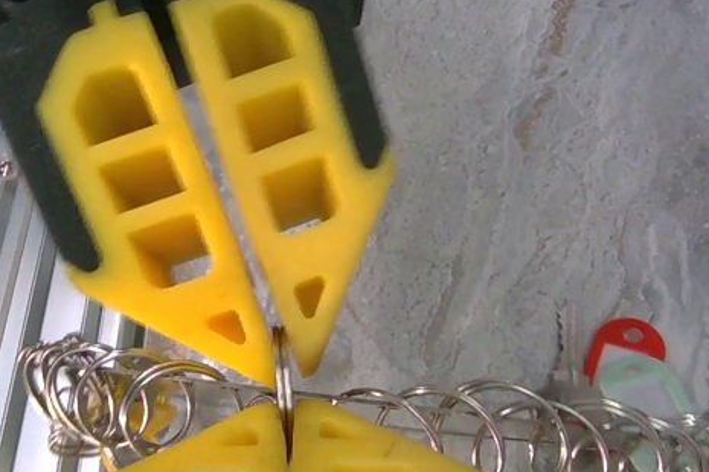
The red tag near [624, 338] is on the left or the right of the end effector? Right, that's it.
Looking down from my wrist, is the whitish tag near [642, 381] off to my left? no
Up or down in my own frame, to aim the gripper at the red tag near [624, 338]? It's down.
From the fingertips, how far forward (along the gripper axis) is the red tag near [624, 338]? 9.9 centimeters from the fingertips.
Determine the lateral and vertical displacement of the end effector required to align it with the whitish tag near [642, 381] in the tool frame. Move 12.1 centimeters right and 6.5 centimeters down.
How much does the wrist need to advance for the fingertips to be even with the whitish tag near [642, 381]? 8.6 centimeters more.
